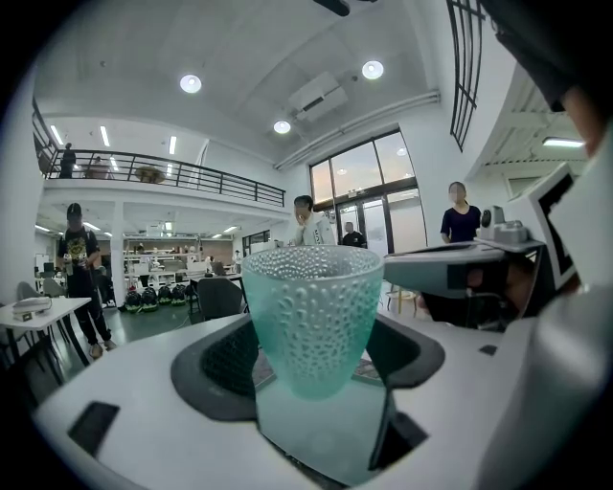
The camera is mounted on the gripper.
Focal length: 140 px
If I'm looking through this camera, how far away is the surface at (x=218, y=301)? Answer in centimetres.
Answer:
115.2
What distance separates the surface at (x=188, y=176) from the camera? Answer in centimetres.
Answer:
315.1
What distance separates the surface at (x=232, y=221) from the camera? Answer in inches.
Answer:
201.0
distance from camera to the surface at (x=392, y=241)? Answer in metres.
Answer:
3.647
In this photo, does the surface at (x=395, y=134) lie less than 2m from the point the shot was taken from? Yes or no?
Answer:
No
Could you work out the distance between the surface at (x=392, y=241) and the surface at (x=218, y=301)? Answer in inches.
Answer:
158.8
